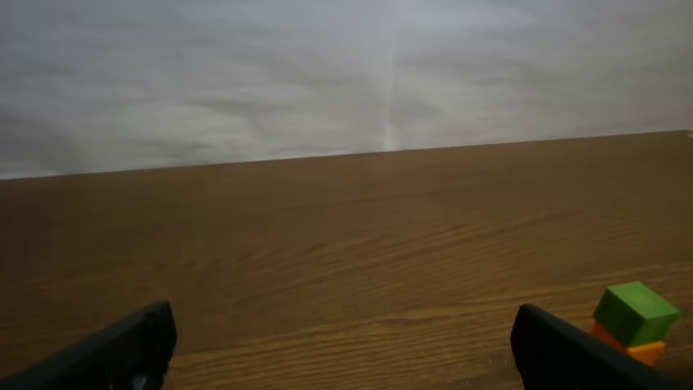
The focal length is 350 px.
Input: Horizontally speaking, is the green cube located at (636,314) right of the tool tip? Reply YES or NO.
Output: YES.
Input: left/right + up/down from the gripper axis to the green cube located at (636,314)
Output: 17.6 cm right, 8.6 cm down.
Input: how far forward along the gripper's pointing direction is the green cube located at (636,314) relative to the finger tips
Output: 9.9 cm.
